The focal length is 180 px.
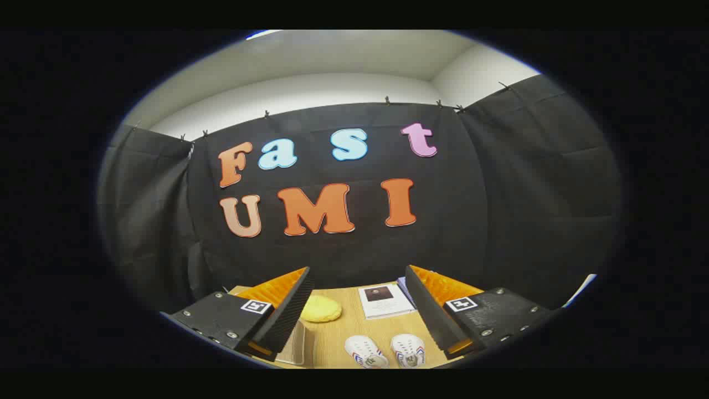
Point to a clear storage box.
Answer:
[294,344]

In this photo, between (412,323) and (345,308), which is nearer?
(412,323)

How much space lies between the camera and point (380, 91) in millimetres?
1099

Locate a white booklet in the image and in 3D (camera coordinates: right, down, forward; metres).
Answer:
(384,300), at (0.107, 0.456, 0.670)

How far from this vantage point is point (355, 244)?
34.51 inches

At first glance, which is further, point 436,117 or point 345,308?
point 436,117

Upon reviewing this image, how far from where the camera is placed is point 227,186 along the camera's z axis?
0.808m

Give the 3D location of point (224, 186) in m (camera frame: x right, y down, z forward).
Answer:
(-0.748, -0.130, 0.806)

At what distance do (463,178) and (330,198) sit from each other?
0.771m

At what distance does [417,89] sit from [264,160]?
1.337m

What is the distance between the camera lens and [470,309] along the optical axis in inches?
2.50

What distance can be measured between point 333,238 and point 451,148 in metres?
0.880

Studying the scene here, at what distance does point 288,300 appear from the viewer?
0.089 metres

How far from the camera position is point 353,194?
2.860 feet

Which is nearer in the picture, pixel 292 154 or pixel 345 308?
pixel 345 308

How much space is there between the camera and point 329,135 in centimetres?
85.8

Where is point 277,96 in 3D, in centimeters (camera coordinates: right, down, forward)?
(-57.3, -89.6, 95.7)

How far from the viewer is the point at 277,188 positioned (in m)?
0.838

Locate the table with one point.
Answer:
(337, 332)

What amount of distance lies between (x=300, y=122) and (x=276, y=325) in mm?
1011
